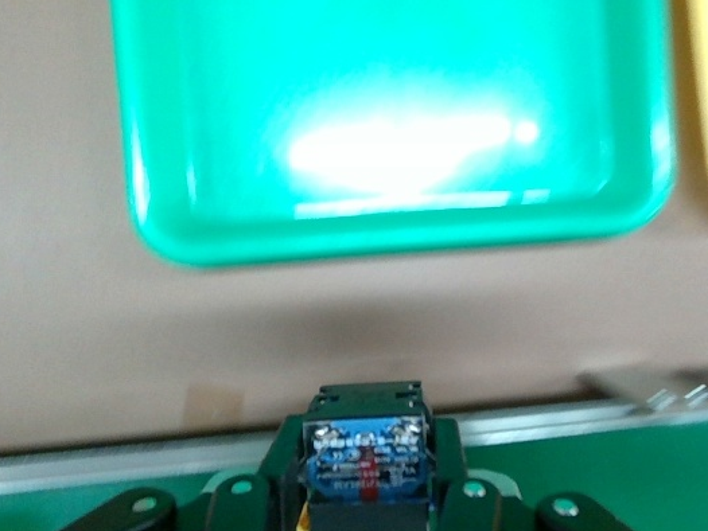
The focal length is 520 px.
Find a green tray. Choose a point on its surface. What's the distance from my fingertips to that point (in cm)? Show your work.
Where the fingertips would meet: at (374, 449), depth ≈ 16.4 cm
Green tray: at (343, 96), depth ≈ 26.1 cm
Forward = object depth - fingertip depth = 26.1 - 16.4 = 9.7 cm
Right of the fingertips ≈ -2.2 cm
Down from the fingertips ≈ -14.2 cm
Total distance = √(forward² + right² + down²) = √(9.7² + (-2.2)² + (-14.2)²) = 17.3 cm
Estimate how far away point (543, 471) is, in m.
0.200
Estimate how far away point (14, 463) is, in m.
0.210
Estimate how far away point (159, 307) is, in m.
0.263
